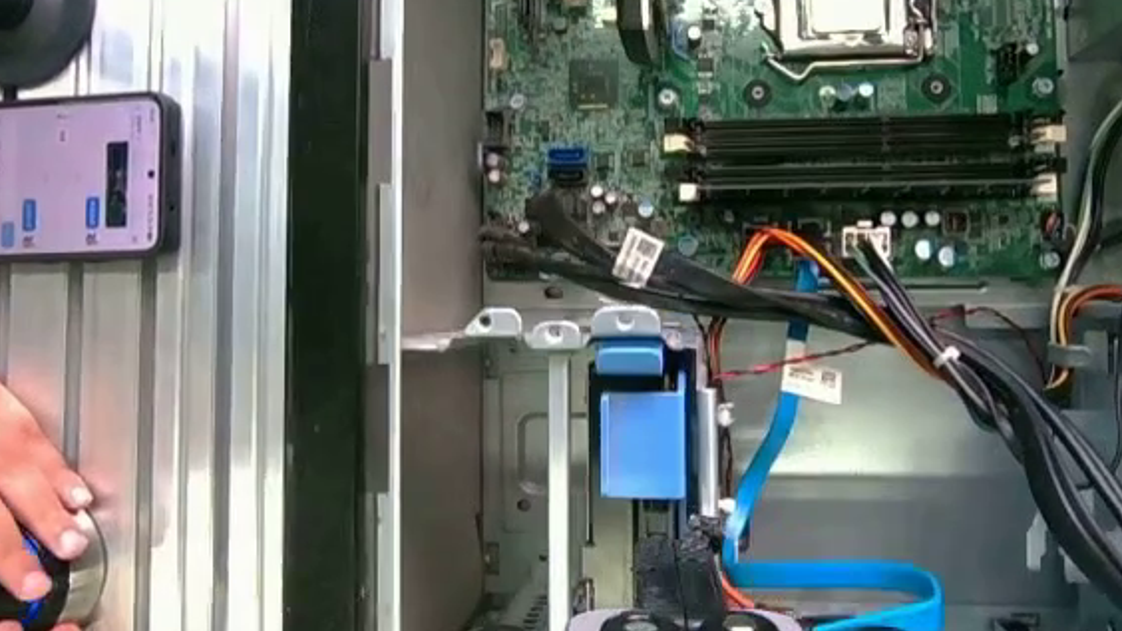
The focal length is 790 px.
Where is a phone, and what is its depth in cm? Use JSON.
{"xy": [84, 168], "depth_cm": 37.4}
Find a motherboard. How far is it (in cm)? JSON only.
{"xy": [770, 8], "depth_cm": 33.8}
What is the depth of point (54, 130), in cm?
37.7
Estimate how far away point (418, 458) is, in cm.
27.0
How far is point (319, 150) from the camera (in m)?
0.191
